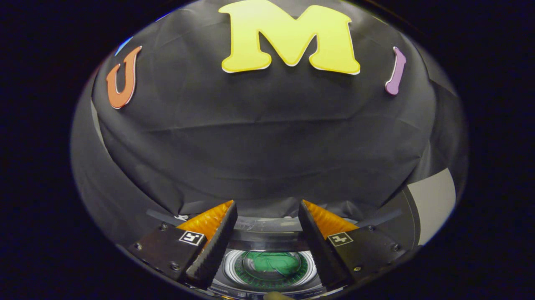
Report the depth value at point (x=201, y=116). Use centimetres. 36.9 centimetres
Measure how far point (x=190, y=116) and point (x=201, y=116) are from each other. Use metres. 0.041 metres
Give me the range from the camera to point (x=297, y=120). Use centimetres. 40.3 centimetres
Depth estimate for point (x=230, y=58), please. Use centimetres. 24.6 centimetres
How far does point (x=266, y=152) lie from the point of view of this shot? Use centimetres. 49.4 centimetres
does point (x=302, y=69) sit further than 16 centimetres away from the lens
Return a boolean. true
